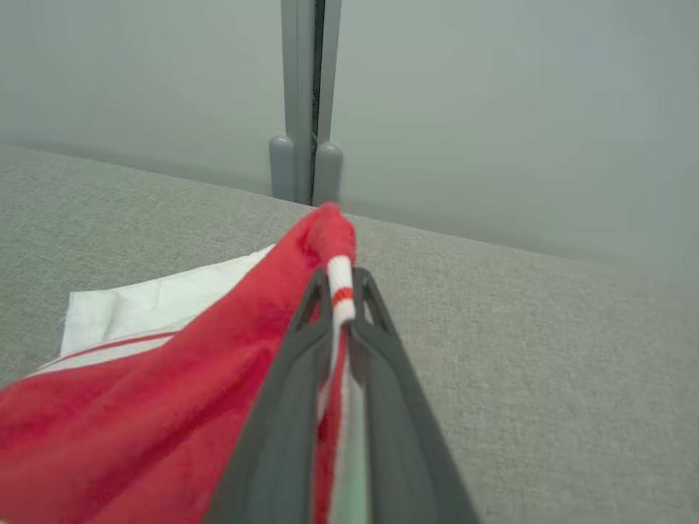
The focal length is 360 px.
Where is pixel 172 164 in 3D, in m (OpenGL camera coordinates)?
(-0.279, 0.155, -0.552)

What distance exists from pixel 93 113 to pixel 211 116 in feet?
0.617

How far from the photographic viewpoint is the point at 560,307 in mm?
243

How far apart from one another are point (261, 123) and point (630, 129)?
1.486 ft

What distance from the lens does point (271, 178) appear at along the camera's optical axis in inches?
21.49

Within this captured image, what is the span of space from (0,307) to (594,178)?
0.592 metres

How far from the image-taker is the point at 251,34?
39.4 cm

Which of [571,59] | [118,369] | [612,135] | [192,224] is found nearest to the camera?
[118,369]

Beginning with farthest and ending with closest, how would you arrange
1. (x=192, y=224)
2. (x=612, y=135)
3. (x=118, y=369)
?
1. (x=612, y=135)
2. (x=192, y=224)
3. (x=118, y=369)

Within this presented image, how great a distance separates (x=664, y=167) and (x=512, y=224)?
0.190 m

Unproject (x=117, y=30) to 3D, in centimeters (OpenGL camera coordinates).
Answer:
(-27.7, 27.7, -40.5)

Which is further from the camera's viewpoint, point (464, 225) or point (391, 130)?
point (464, 225)

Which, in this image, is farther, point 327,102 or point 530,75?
point 327,102

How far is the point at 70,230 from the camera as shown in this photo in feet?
0.716

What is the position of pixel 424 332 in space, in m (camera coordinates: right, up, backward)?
(0.044, -0.042, -0.210)

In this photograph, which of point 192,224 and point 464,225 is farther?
point 464,225

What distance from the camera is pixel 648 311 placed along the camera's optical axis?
0.255m

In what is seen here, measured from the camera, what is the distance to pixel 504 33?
355mm

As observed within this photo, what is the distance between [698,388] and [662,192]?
350mm

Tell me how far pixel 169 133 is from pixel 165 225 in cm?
34.8

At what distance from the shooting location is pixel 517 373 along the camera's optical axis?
20.2cm

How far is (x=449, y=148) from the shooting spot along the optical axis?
0.463m

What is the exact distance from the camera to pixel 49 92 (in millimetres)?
484
